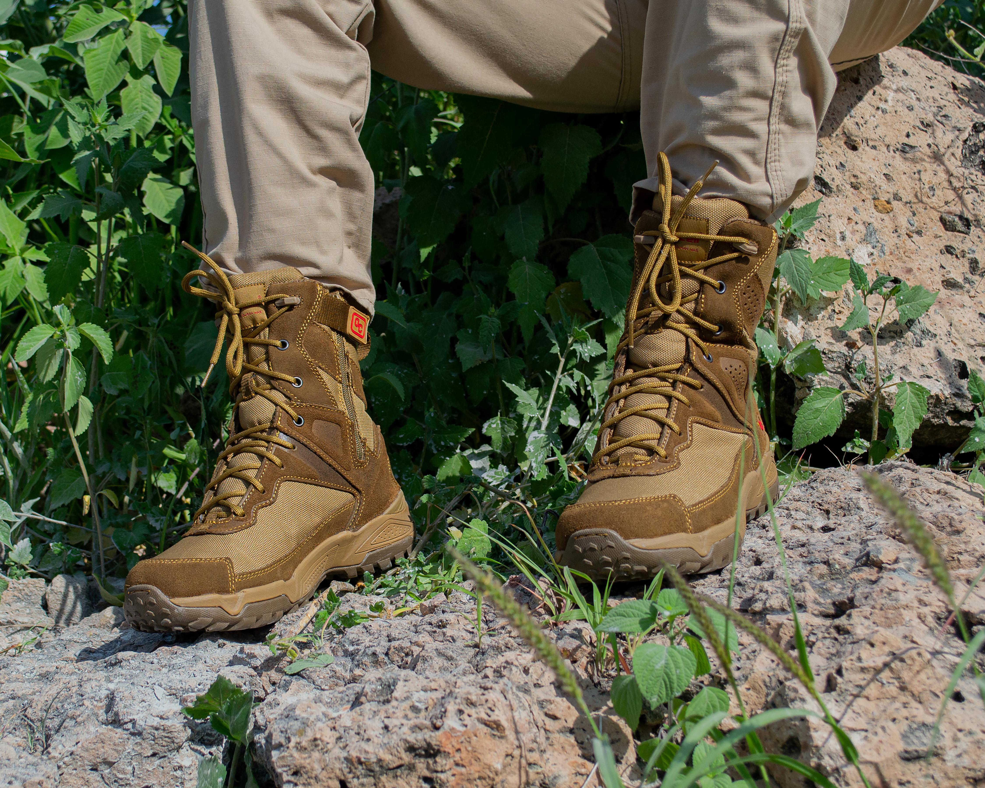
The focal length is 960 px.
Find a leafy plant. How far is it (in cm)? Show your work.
Location: (907, 392)
Edges: (852, 449), (895, 278)
Size in pixels = sqrt((895 - 852)^2 + (449 - 278)^2) = 176 px
Physical size ≈ 17.5 cm
Distance = focal length * physical size / size in pixels = 960 * 17.5 / 176 = 95.5 cm
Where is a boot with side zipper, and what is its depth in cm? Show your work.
Location: (680, 399)
Edges: (647, 576), (712, 168)
Size in pixels = sqrt((712 - 647)^2 + (576 - 168)^2) = 413 px
Physical size ≈ 33.2 cm
Distance = focal length * physical size / size in pixels = 960 * 33.2 / 413 = 77.2 cm
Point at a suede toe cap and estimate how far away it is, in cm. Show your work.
Location: (183, 576)
Edges: (127, 574), (231, 577)
Size in pixels = sqrt((231 - 127)^2 + (577 - 574)^2) = 104 px
Physical size ≈ 7.9 cm
Distance = focal length * physical size / size in pixels = 960 * 7.9 / 104 = 72.9 cm
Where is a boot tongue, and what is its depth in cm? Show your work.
Location: (670, 338)
Edges: (625, 456), (709, 200)
Size in pixels = sqrt((709 - 625)^2 + (456 - 200)^2) = 269 px
Physical size ≈ 21.8 cm
Distance = focal length * physical size / size in pixels = 960 * 21.8 / 269 = 77.8 cm
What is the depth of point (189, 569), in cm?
72.7
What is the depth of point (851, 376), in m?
0.990
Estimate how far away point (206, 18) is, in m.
0.828
